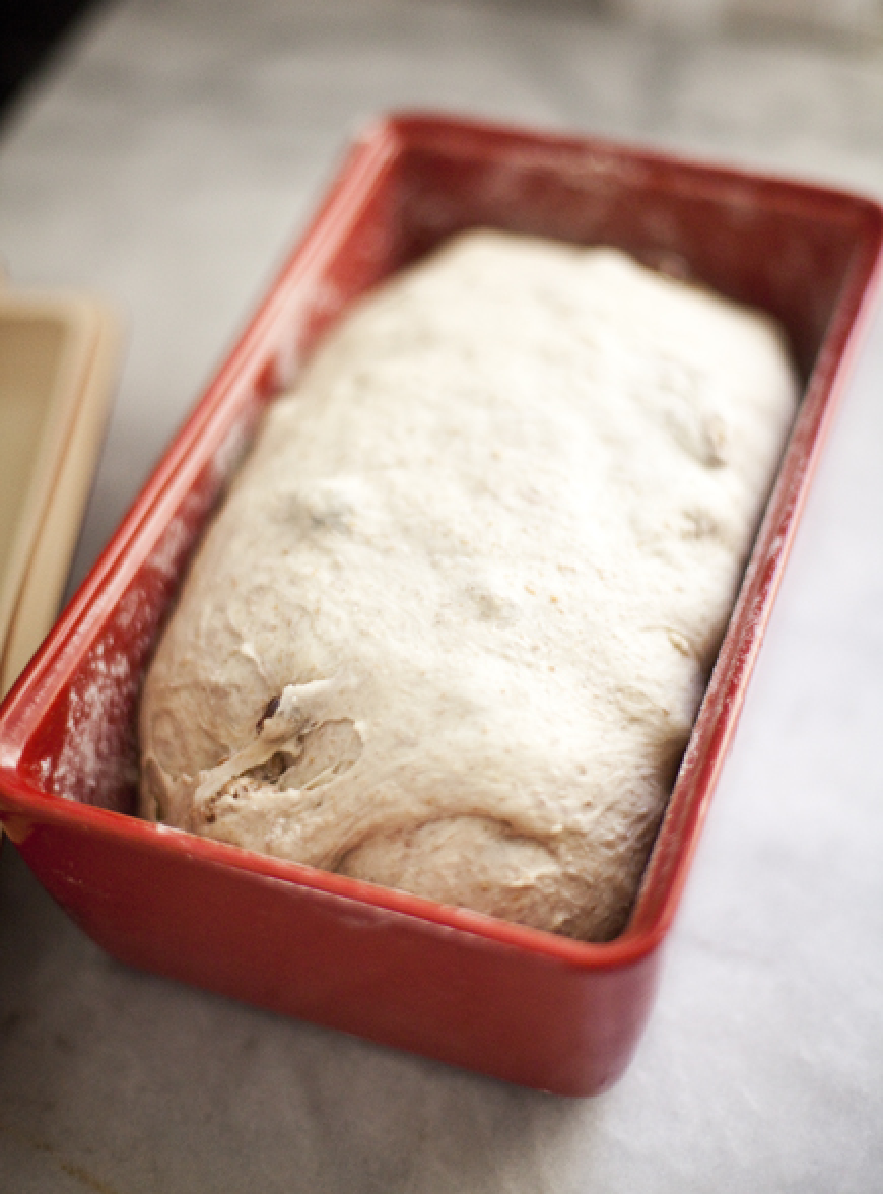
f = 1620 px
the surface at (867, 549) to the raised dough loaf at (476, 585) dist: 14.8 cm
range to the raised dough loaf at (476, 585): 33.9 cm
real distance the surface at (116, 616) to the surface at (149, 673): 1.9 cm
farther object (the surface at (149, 673) | the surface at (867, 549)): the surface at (867, 549)
